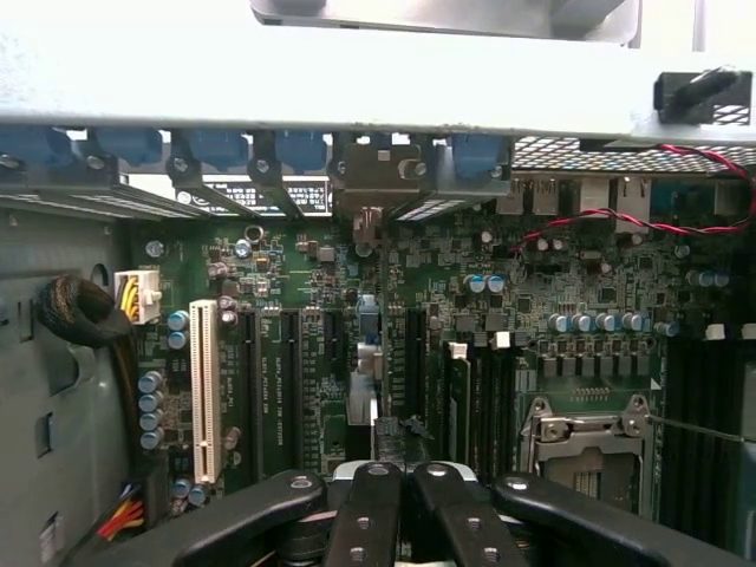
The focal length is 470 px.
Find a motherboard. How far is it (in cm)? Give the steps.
Location: (510, 351)
Opposite edges: (140, 337), (665, 349)
Size in pixels = sqrt((665 - 140)**2 + (349 - 337)**2) = 525 px
True size ~ 27.2 cm
Distance from the camera = focal length * true size / size in pixels = 470 * 27.2 / 525 = 24.4 cm
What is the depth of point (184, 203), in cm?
17.2
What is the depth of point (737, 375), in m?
0.25
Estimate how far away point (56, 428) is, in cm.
17.2
